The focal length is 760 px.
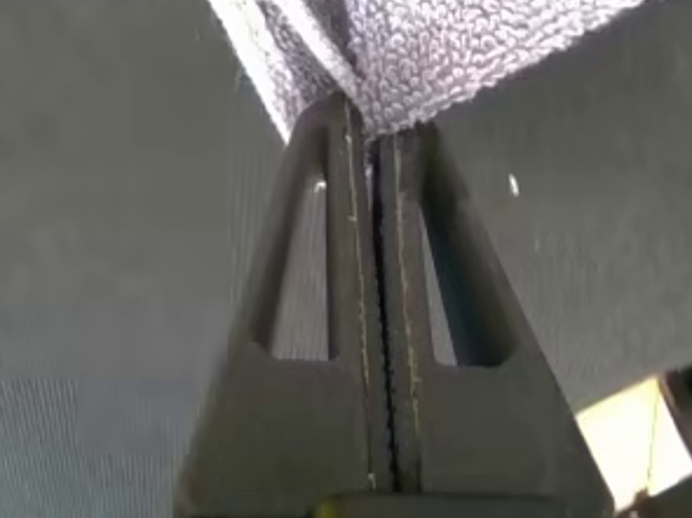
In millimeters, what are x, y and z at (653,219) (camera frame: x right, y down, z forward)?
(69, -9, 176)

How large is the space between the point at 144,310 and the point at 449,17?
4.31 inches

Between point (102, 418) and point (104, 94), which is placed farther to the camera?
point (102, 418)

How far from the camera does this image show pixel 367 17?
14.2 centimetres

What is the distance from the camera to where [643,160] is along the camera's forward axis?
0.545ft

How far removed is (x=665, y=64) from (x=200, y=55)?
9.3 centimetres

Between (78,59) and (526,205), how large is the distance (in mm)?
103

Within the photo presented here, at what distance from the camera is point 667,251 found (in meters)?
0.183

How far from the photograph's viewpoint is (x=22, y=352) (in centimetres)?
21.1

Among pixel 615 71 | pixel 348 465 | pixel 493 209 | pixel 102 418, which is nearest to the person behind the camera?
pixel 348 465

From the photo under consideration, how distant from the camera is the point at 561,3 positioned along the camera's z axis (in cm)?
14.7

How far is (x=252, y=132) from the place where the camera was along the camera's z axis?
0.535 feet

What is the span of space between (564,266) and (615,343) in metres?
0.031

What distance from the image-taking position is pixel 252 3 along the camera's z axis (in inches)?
5.58

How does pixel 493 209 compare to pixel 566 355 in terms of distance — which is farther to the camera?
pixel 566 355

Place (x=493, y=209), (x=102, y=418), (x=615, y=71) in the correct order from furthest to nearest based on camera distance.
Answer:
(x=102, y=418) > (x=493, y=209) > (x=615, y=71)

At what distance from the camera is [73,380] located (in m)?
0.218

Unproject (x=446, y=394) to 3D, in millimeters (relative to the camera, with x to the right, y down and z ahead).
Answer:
(11, 16, 90)

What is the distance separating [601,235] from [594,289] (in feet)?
0.056

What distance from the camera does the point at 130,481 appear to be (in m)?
0.251

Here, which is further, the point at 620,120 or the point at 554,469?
the point at 620,120

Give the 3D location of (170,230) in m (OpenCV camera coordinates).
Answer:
(-0.043, -0.007, 0.181)

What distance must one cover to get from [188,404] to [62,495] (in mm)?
71
